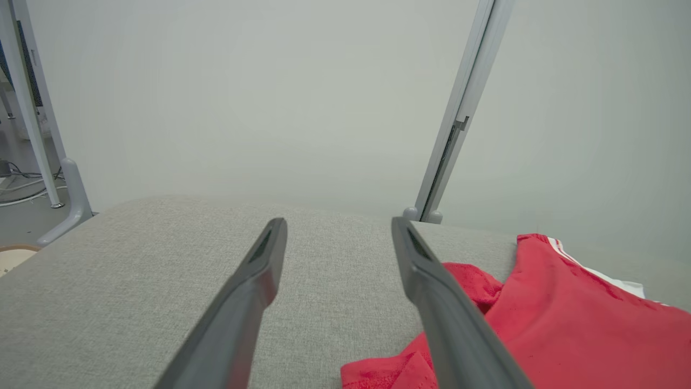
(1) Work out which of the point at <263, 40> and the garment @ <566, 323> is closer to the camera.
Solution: The garment @ <566, 323>.
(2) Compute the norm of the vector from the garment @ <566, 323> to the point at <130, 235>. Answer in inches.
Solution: ~17.9 in.
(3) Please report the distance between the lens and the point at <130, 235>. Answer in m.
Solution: ~0.295 m.
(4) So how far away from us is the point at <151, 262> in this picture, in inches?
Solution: ~10.2 in.
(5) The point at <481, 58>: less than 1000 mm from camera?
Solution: Yes.
